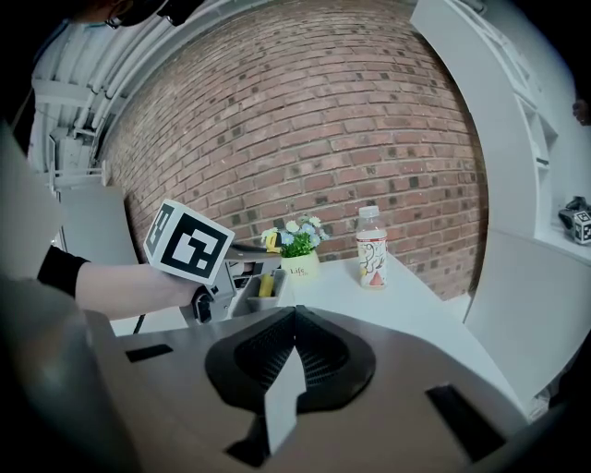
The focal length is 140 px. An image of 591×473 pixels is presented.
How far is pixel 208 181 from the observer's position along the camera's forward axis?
1.731ft

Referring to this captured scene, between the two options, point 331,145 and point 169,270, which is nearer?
point 169,270

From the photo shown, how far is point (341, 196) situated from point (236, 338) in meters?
0.490

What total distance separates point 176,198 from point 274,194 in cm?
54.4

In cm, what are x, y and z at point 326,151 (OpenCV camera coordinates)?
(10.4, -30.4, 43.3)

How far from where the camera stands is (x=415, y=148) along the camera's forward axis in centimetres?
36.9

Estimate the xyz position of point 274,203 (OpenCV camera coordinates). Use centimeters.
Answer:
(-8.1, -13.3, 50.9)

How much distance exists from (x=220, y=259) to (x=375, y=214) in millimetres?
272

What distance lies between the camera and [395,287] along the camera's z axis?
26.1 cm

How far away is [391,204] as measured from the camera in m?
0.440

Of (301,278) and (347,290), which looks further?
(301,278)

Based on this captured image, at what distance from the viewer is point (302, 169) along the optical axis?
0.462 metres

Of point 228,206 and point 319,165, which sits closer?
point 319,165

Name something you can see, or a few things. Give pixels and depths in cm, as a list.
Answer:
- knife (268,283): 26.4 cm

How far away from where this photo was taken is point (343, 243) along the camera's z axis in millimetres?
503

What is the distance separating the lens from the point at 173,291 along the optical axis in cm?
11.9

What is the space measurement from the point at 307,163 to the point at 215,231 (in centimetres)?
43.1

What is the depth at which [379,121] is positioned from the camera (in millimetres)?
369
